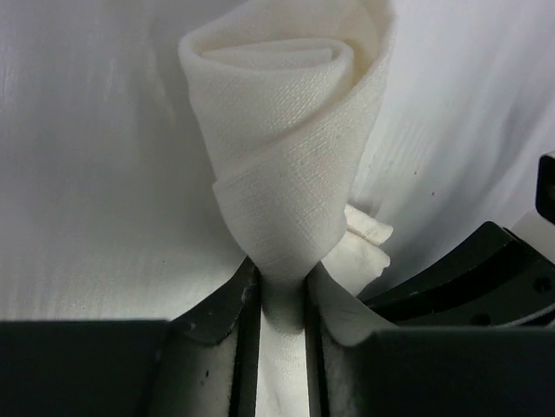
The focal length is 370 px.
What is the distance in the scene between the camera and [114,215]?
114 mm

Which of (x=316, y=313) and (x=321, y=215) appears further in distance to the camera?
(x=321, y=215)

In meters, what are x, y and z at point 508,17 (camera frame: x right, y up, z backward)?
(0.111, 0.091, -0.171)

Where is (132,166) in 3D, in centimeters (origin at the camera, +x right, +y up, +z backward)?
(-4.3, 1.3, -11.0)

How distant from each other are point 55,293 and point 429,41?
0.169 metres

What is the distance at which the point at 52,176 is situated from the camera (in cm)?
9.9

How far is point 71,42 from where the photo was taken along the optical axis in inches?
3.44

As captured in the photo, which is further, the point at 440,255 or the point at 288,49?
the point at 440,255

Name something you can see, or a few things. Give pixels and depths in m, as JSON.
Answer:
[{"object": "roll", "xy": [283, 125], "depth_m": 0.102}]

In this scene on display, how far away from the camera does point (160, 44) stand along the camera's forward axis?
0.098 metres

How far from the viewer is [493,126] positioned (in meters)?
0.212

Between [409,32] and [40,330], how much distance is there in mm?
154

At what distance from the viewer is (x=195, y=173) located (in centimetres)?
12.2

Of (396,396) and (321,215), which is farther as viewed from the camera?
(321,215)

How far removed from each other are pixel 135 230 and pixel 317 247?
0.060 m

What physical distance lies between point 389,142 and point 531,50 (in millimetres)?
106

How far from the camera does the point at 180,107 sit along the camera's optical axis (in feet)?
0.357

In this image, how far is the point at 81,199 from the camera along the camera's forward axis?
10.6 cm
